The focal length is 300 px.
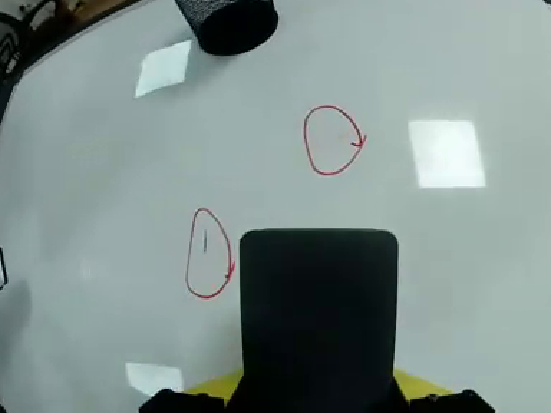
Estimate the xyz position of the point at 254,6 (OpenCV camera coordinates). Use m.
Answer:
(-0.027, -0.204, 0.257)

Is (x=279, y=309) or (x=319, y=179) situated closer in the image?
(x=279, y=309)

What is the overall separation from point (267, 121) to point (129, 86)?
17.1cm

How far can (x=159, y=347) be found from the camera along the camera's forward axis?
218 millimetres

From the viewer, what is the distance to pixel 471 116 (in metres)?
0.212

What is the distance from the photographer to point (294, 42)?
0.256m

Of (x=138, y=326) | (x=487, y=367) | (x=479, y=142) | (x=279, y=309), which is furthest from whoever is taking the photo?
(x=138, y=326)

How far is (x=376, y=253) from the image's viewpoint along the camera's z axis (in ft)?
0.287

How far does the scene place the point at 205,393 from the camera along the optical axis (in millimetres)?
85

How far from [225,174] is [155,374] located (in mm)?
178

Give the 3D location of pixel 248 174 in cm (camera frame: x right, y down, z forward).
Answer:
(-2.1, -2.5, 23.3)

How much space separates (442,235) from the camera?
19.6 centimetres

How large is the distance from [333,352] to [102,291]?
0.238 meters

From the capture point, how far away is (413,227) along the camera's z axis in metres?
0.201

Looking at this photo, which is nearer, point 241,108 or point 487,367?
point 487,367

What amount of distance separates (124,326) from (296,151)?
208 millimetres

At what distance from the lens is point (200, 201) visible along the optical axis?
237 mm

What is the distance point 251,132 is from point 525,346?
0.943ft

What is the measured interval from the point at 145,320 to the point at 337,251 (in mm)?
204

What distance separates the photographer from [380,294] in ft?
0.282

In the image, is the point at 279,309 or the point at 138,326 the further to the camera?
the point at 138,326

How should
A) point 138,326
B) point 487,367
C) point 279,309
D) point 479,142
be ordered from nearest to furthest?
point 279,309 < point 487,367 < point 479,142 < point 138,326

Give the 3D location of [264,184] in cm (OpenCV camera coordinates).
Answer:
(-0.8, -1.7, 22.9)
